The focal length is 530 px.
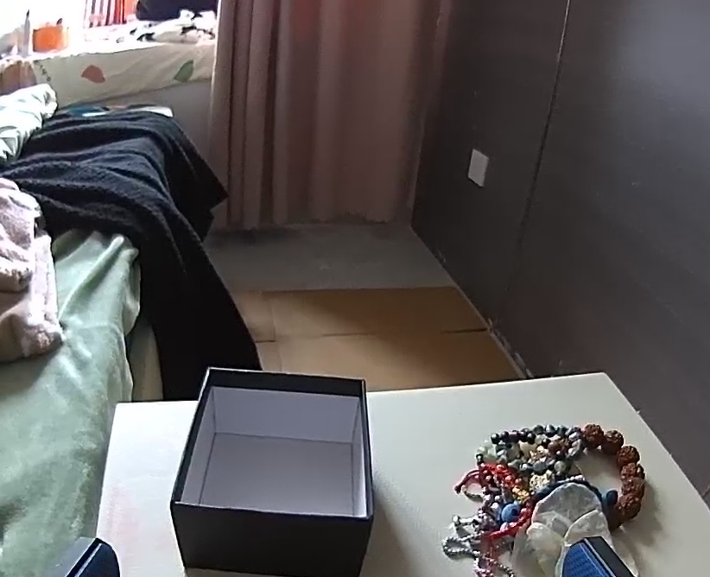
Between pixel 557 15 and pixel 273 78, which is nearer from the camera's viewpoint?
pixel 557 15

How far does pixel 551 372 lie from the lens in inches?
43.19

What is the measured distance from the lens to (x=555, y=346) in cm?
108.1

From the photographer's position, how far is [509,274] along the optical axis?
1.275 m

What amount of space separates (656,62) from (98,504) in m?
0.990

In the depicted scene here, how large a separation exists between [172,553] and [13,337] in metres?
0.255

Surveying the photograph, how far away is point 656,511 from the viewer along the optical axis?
321mm

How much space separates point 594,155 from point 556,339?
1.312 feet

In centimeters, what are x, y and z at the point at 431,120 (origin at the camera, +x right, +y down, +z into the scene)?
(24.9, -55.8, 168.0)

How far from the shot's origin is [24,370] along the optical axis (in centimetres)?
39.1

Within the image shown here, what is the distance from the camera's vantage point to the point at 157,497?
0.977 ft

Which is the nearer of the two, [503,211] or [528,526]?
[528,526]

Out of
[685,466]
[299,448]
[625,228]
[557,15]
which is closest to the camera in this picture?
[299,448]

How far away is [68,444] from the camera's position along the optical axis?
0.330 metres

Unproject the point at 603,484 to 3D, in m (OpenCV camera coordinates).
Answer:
(0.187, 0.138, 0.345)

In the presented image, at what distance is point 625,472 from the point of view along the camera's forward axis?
0.339 metres

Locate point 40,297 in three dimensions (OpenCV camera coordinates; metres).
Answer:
(-0.305, -0.003, 0.454)

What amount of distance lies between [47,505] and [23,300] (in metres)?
0.222

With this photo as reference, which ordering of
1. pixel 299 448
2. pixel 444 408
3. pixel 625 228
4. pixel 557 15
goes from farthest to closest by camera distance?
pixel 557 15
pixel 625 228
pixel 444 408
pixel 299 448

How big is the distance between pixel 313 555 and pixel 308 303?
1147mm

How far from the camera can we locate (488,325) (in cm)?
137.3

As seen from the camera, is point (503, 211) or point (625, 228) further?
point (503, 211)

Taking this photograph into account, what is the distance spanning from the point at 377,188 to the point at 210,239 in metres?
0.564
